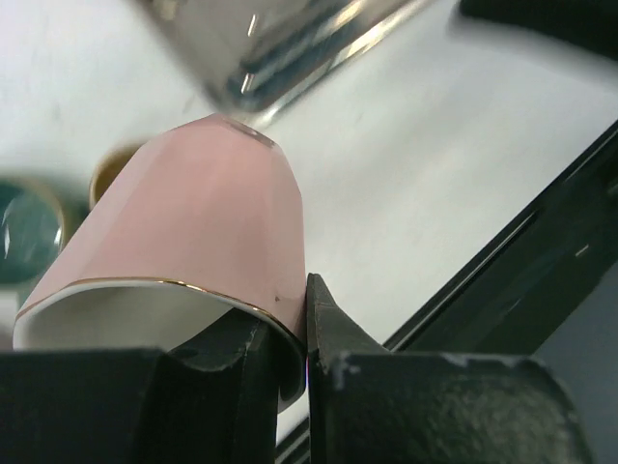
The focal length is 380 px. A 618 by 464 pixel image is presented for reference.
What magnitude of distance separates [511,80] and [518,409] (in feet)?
1.801

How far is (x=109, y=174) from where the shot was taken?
0.309 metres

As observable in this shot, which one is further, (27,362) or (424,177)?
(424,177)

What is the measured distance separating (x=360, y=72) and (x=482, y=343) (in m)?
0.365

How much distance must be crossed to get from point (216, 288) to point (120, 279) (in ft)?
0.070

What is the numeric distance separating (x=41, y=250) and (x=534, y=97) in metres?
0.596

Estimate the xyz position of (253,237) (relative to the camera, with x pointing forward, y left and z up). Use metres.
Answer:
(0.111, 0.016, 0.000)

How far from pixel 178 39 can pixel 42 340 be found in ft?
1.224

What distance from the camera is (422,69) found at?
0.450m

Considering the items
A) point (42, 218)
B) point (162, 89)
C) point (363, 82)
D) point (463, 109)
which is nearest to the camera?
point (42, 218)

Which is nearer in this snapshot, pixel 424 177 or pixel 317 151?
pixel 317 151

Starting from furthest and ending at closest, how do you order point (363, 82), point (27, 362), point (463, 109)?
1. point (463, 109)
2. point (363, 82)
3. point (27, 362)

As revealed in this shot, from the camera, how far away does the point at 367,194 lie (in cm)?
44.2

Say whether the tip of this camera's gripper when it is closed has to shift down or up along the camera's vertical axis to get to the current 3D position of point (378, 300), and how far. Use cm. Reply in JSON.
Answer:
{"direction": "down", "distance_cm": 5.8}

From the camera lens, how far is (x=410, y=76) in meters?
0.447

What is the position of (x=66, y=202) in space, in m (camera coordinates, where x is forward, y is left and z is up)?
(0.318, 0.204, 0.029)

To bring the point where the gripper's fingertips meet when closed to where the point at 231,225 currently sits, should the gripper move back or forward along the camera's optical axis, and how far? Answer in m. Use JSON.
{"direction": "back", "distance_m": 0.041}

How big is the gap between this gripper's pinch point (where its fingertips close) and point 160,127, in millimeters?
311

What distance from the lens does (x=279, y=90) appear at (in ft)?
1.361

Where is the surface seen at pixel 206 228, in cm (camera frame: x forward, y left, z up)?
(10.2, 2.7, 0.2)

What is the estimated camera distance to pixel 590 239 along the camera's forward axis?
1.665 ft

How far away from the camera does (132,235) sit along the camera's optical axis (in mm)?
96

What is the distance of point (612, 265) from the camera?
0.518m

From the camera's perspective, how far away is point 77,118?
375mm

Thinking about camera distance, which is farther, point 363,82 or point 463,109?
point 463,109

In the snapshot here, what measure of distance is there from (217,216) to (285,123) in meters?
0.332

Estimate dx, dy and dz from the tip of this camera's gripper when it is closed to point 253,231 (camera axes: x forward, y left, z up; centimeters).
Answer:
(-3.7, 1.1, 1.9)
